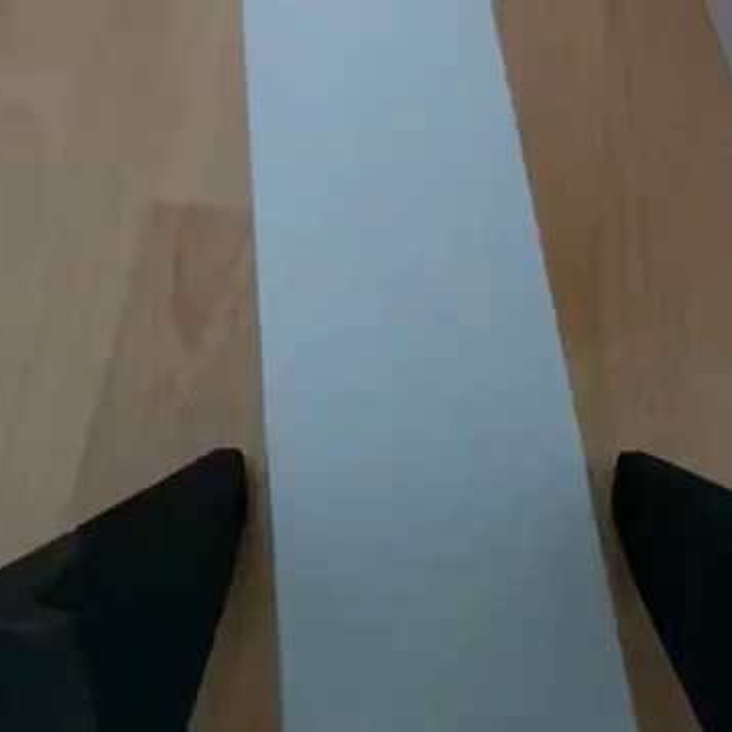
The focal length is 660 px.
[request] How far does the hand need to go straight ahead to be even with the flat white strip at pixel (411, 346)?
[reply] 14 mm
